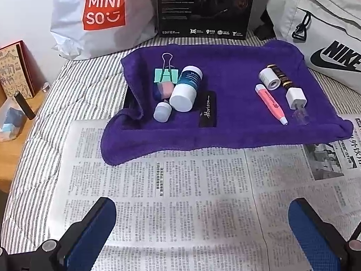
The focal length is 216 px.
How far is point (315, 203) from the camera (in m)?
0.258
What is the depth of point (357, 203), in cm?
25.3
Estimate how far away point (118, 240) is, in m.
0.218
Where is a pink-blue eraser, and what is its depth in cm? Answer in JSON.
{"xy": [164, 91], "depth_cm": 33.2}
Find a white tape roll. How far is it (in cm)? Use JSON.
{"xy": [268, 76], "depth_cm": 36.0}
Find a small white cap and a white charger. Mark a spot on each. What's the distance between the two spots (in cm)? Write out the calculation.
Small white cap: pixel (162, 111), depth ~ 30.6 cm
White charger: pixel (295, 97), depth ~ 33.3 cm
Difference across the image ~ 21.6 cm
Depth difference = 33.3 - 30.6 = 2.7 cm
Straight-line distance = sqrt(difference across the image**2 + depth difference**2) = sqrt(21.6**2 + 2.7**2) = 21.8 cm
